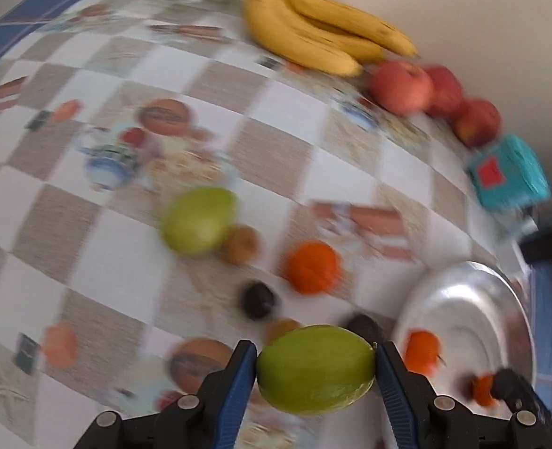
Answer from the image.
[request] How much distance separates the camera from the surface at (x=124, y=170)? [centimetres]
[reply] 20.0
[request] From where this photo was taken, how far away is the surface at (x=122, y=97)? [centimetres]
[reply] 22.3
[request] Does the surface at (x=545, y=260) sit beyond the 12 centimeters mark from the camera? Return a boolean.
[reply] True
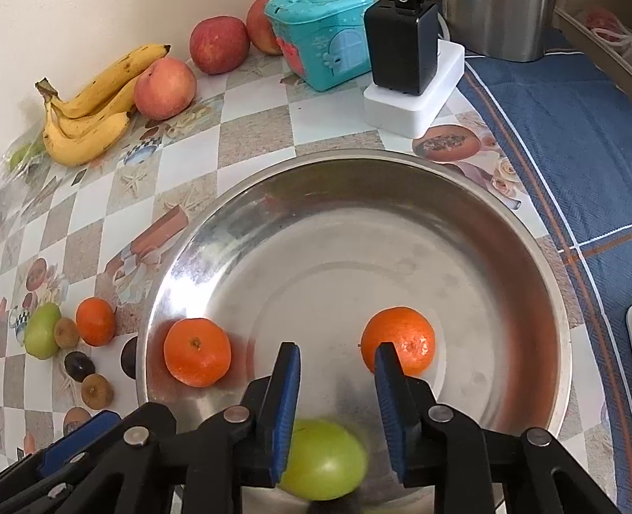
[request] How much distance separates the camera from the surface at (x=112, y=373)? [centimetres]
[reply] 20.7
[request] From where this photo was taken, how far away is the surface at (x=318, y=111)? [centimetres]
[reply] 26.7
[request] Does the surface at (x=236, y=230) sit beyond the 40 centimeters mark from the camera? Return a boolean.
[reply] False
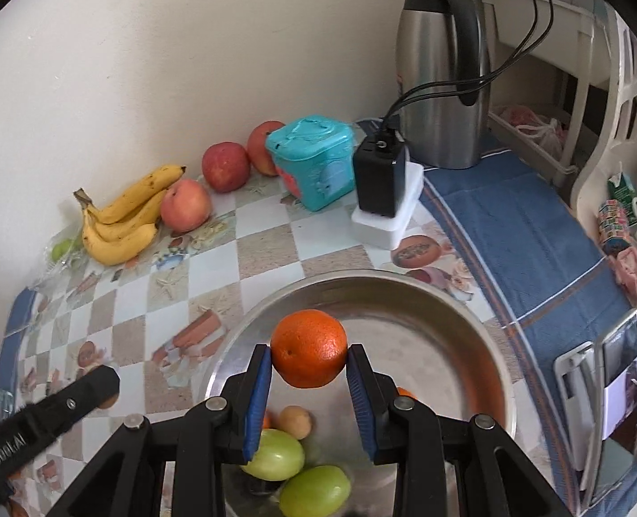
[request] How much distance separates the camera from the surface at (x=130, y=424)? [centimetres]
[reply] 5.5
[request] From where this photo was taken, how far away is the surface at (x=403, y=259)? [centimetres]
[reply] 26.1
[request] Does the surface at (x=173, y=287) sit beyond the 50 centimeters mark from the camera? Return a boolean.
[reply] False
